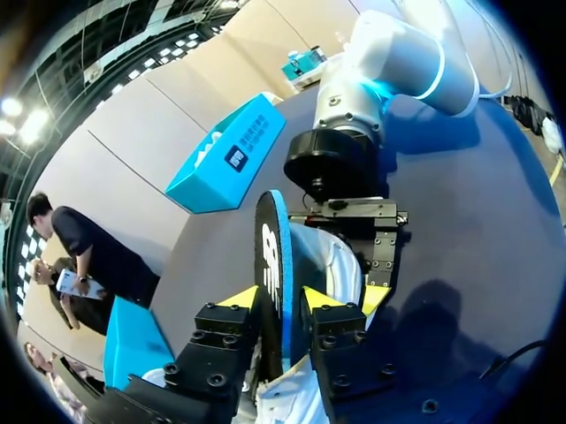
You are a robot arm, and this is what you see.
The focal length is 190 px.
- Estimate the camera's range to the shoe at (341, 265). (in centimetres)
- It's about 12.8 centimetres away.
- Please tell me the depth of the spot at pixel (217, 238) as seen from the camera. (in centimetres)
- Its depth is about 42.9 centimetres.
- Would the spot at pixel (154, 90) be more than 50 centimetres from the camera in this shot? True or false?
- True
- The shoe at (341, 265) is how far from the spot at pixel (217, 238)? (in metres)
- Just about 0.360 metres.
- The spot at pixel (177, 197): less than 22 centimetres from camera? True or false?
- False
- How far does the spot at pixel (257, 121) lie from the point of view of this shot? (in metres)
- That's 0.495 metres.
